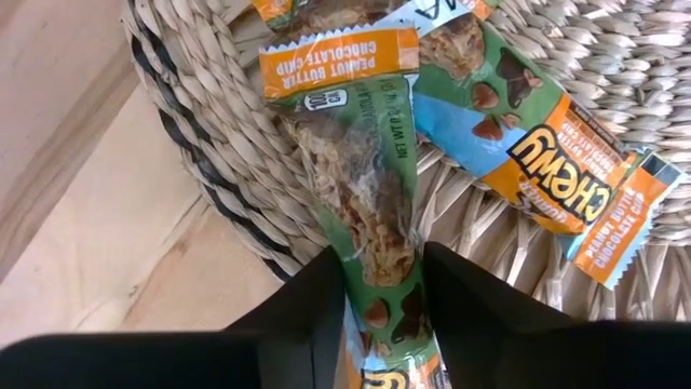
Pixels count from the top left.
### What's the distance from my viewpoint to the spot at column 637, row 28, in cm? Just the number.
11.5

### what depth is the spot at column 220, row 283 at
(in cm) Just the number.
11.3

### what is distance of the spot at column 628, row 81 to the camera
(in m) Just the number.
0.115

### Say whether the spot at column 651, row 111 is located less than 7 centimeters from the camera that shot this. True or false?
false

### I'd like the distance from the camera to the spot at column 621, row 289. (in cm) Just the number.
11.9

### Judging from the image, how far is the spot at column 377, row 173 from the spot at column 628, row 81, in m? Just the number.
0.096

